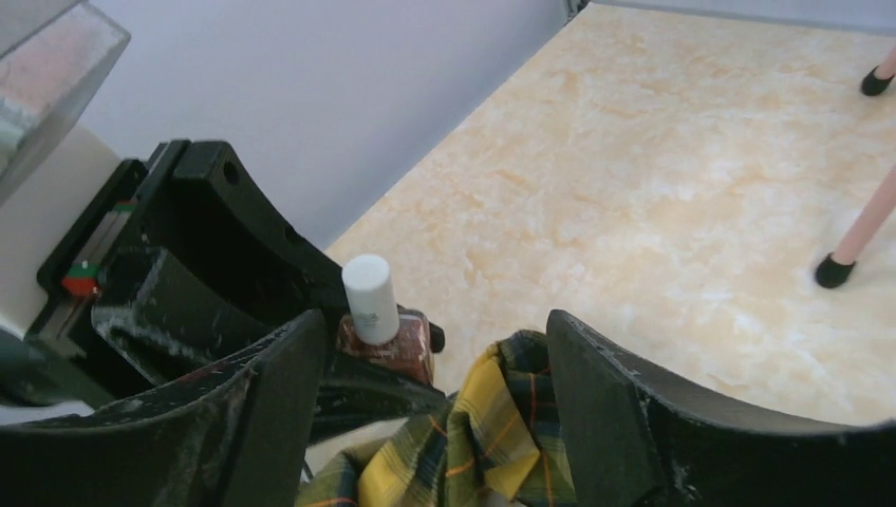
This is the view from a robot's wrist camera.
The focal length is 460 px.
Horizontally, the bottle at x=384, y=330 is offset from the gripper to the left.
The gap from the gripper tips to the white cap at x=365, y=271 is around one inch.
